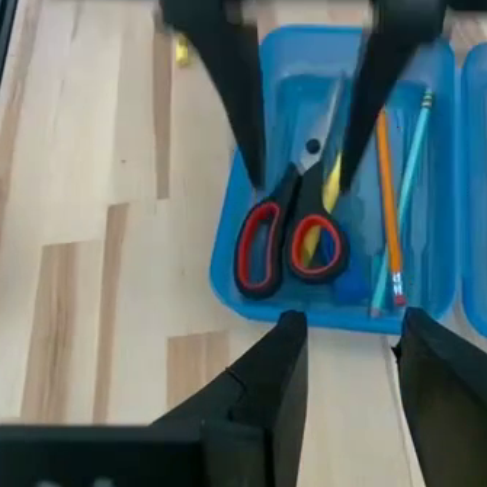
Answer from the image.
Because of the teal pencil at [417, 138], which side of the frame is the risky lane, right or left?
right
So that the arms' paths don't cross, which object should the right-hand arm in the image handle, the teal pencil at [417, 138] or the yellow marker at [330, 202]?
the teal pencil
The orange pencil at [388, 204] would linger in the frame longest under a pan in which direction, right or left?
right
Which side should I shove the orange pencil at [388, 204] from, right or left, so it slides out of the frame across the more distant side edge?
right
